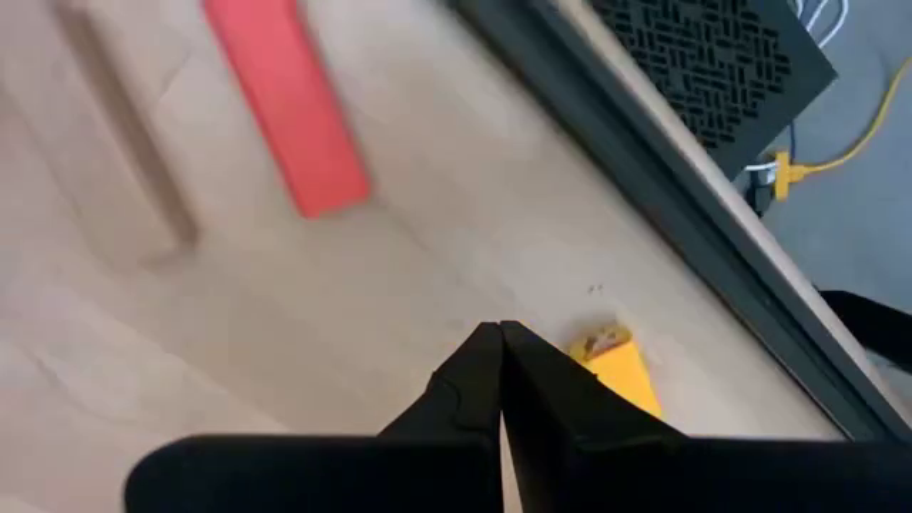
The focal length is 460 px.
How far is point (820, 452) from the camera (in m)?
0.034
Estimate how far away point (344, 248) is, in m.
0.160
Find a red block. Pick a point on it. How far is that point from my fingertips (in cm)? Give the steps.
Where the fingertips would meet: at (502, 336), depth ≈ 10.9 cm
Red block: at (261, 26), depth ≈ 12.3 cm
Ahead = object depth - fingertip depth = 12.3 - 10.9 = 1.4 cm
Right of the fingertips ≈ -6.3 cm
Down from the fingertips ≈ -8.1 cm
Straight-line distance = sqrt(ahead^2 + right^2 + down^2) = sqrt(1.4^2 + (-6.3)^2 + (-8.1)^2) = 10.4 cm
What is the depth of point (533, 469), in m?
0.076
